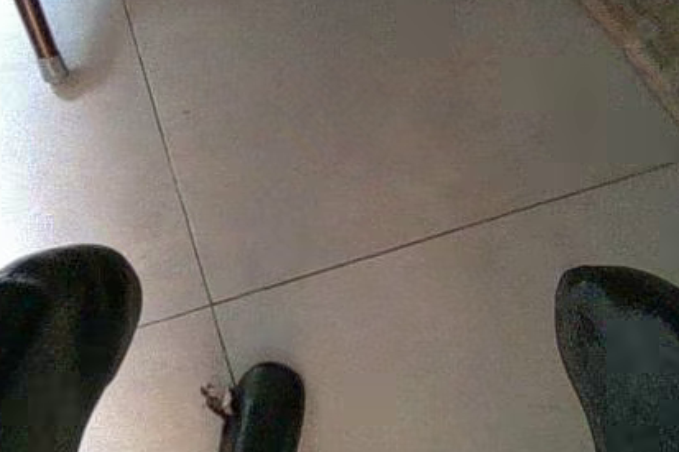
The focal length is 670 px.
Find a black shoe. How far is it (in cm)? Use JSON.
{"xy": [263, 429], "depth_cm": 57.8}
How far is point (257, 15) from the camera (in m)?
0.651
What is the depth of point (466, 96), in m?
0.648
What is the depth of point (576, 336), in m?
0.096
